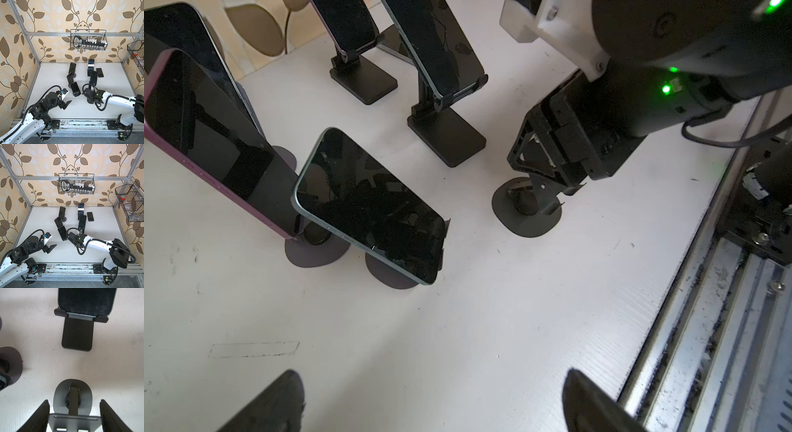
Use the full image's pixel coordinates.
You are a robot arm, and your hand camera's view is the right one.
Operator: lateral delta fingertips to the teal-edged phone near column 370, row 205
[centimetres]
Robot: Looks like 5.0 centimetres to the left.
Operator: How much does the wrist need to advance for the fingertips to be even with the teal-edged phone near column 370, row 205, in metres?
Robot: Roughly 0.147 metres ahead of the tips.
